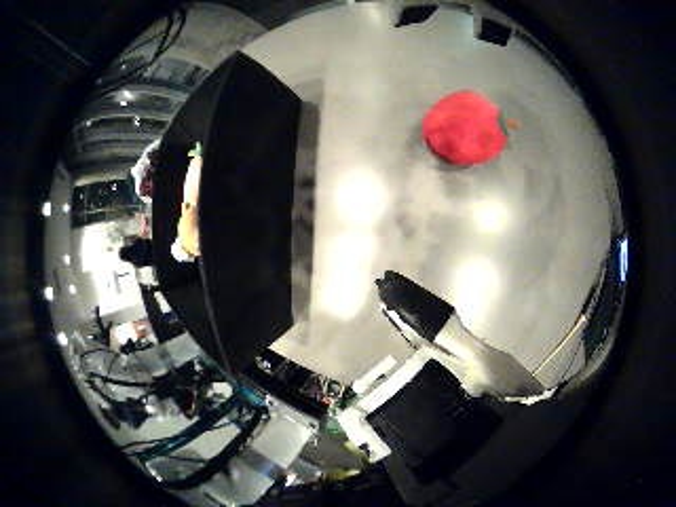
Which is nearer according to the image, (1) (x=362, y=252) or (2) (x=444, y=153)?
(2) (x=444, y=153)

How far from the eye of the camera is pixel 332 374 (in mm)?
250

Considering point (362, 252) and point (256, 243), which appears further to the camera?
point (362, 252)

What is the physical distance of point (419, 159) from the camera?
155mm

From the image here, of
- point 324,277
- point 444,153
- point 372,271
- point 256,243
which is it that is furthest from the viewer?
point 324,277

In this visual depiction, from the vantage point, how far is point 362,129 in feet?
0.570

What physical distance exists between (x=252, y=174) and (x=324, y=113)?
0.148 m

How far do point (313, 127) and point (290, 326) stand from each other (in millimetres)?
325

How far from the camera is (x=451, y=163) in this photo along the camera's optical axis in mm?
134

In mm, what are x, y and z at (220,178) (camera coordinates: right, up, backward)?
(-102, 64, -114)

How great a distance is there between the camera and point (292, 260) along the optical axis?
245 mm

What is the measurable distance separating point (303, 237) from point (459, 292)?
0.728 feet

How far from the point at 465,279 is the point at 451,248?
44mm

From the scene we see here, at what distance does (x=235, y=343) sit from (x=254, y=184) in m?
0.180

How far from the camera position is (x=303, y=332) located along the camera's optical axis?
10.25 inches

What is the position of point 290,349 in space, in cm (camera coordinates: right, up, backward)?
(-9.1, -20.2, -28.2)

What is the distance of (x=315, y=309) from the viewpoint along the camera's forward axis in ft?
0.791

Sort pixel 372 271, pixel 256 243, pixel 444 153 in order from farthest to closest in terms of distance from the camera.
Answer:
pixel 372 271 > pixel 256 243 > pixel 444 153

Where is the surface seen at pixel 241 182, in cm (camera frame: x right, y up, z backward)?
(-9.4, 6.8, -13.8)

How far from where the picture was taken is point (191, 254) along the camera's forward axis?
0.280 meters

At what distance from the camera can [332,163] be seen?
0.197 metres

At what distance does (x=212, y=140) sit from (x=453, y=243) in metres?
0.262

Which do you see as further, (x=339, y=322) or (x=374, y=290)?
(x=339, y=322)
